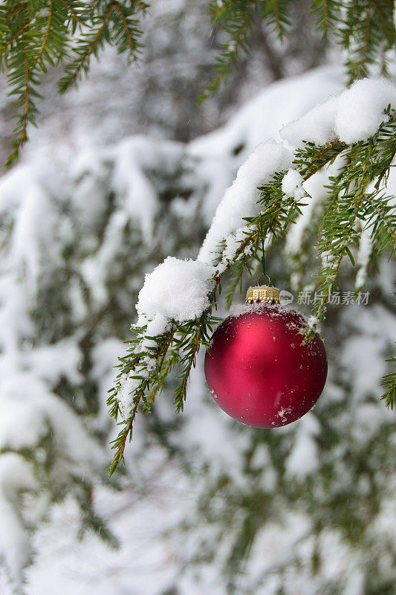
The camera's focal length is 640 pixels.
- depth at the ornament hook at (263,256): 36.4 cm
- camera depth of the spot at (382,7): 49.9 cm
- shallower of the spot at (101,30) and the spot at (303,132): the spot at (303,132)
